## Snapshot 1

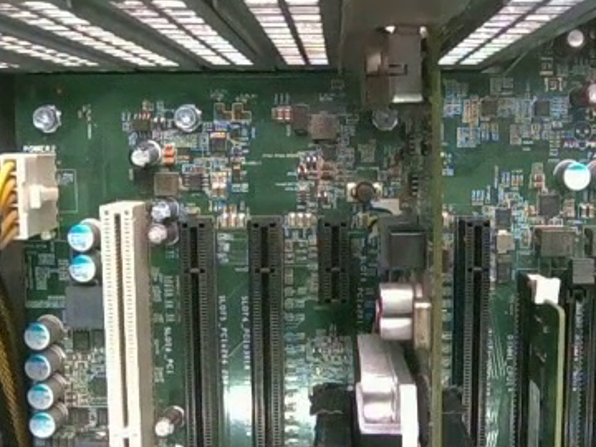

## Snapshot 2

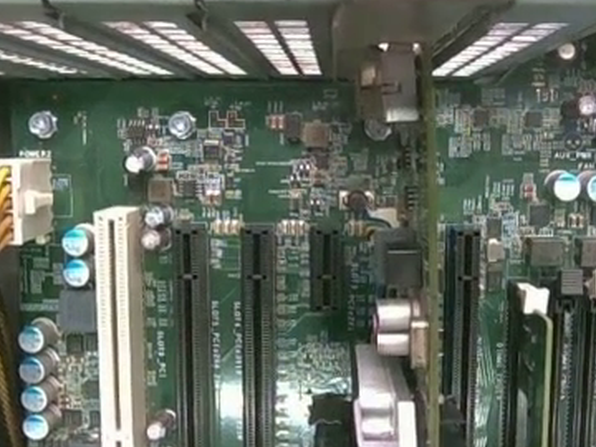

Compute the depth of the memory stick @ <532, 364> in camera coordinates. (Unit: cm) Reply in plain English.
Looks like 17.8 cm.
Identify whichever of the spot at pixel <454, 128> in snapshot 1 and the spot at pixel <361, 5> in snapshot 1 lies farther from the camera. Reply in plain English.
It would be the spot at pixel <454, 128> in snapshot 1.
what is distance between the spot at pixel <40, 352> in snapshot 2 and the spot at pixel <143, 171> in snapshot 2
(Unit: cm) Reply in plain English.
It's about 6.4 cm.
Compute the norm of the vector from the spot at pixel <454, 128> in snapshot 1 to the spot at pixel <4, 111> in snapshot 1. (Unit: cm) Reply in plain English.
Straight line: 13.6 cm.
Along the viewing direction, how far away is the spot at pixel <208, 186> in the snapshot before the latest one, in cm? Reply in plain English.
Maybe 19.8 cm.
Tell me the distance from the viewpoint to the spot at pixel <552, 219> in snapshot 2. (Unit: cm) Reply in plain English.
I'd say 19.3 cm.
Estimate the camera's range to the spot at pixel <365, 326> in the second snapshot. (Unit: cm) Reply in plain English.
Looks like 20.1 cm.
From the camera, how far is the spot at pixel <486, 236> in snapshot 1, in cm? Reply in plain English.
Around 18.6 cm.
